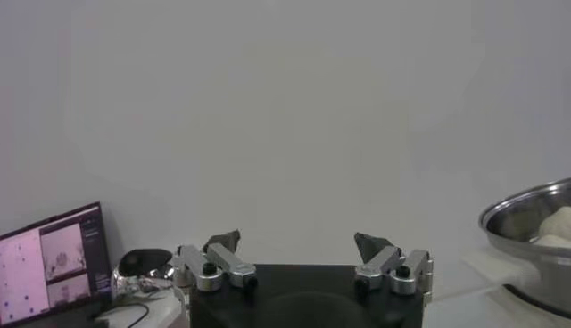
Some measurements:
The spot at pixel (454, 148) has a depth from the camera of 25 in.
Relative to the camera, the spot at pixel (277, 158) sits at a depth of 28 in.
Of the pair the spot at pixel (468, 197) and the spot at pixel (153, 170), the one farther out is the spot at pixel (153, 170).
